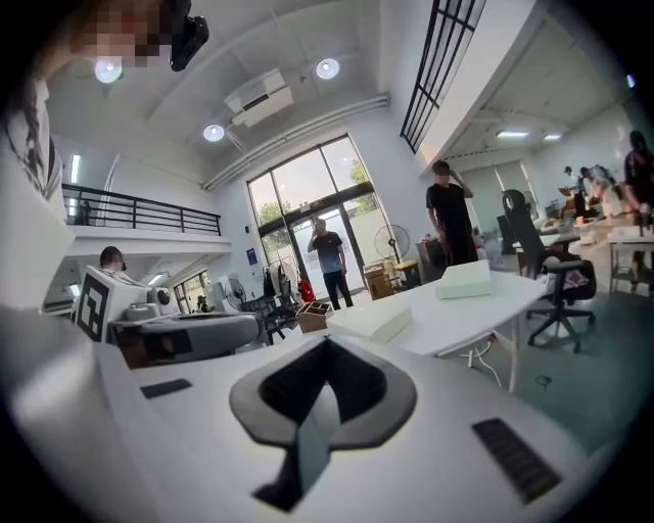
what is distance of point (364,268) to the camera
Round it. 347 centimeters
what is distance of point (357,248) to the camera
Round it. 388 centimeters
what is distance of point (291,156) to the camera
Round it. 413 centimeters
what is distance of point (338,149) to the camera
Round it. 389 centimeters
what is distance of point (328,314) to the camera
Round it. 85 centimeters
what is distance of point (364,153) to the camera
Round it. 348 centimeters
